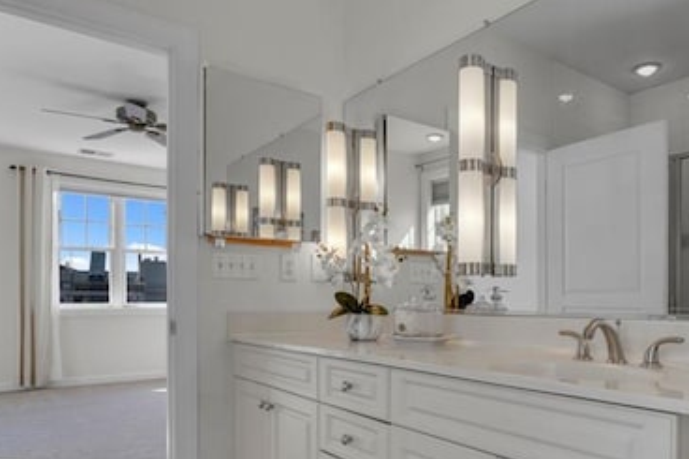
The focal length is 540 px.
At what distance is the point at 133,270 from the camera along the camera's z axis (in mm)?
7160

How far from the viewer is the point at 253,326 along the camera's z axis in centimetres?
245

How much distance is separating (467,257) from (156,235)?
5.91 meters

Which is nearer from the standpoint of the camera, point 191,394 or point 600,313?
point 600,313

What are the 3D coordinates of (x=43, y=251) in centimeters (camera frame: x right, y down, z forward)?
(-319, 30, 655)

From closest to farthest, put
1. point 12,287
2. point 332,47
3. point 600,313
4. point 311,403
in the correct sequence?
point 600,313 → point 311,403 → point 332,47 → point 12,287

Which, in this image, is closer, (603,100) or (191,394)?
(603,100)

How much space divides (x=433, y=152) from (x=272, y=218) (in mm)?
811

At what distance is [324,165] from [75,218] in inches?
202

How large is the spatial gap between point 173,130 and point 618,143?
5.56 ft

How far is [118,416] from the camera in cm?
482

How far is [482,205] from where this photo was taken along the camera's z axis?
1.98m

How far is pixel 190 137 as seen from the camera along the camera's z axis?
93.7 inches

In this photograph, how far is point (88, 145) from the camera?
6375 millimetres

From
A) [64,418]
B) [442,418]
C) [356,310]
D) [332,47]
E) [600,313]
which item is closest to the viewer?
[442,418]

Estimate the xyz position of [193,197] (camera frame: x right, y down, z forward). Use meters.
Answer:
(-0.59, -0.11, 2.37)

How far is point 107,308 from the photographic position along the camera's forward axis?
6.91 meters

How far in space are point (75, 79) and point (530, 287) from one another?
4.07m

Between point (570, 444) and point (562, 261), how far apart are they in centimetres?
84

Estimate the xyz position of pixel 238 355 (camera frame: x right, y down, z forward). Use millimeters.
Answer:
(-428, 533, 2325)

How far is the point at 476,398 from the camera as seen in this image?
1.16 m

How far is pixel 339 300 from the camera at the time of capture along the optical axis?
212 centimetres
